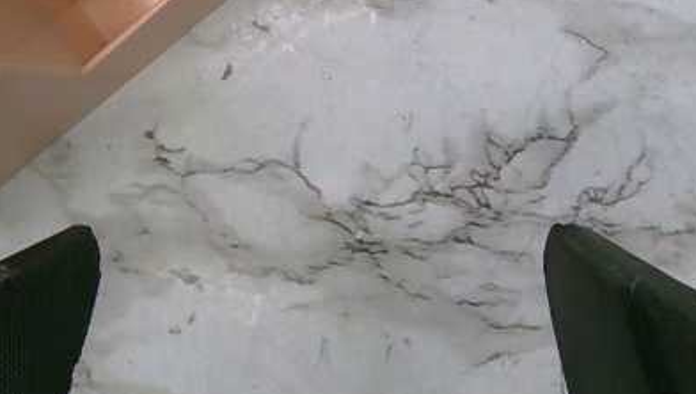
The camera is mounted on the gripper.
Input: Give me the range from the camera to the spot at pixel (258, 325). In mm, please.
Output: 279 millimetres.
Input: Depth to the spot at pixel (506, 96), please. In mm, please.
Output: 257 millimetres.
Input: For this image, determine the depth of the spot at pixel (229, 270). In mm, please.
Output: 277 millimetres.
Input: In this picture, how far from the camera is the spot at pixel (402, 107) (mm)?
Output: 261 millimetres.
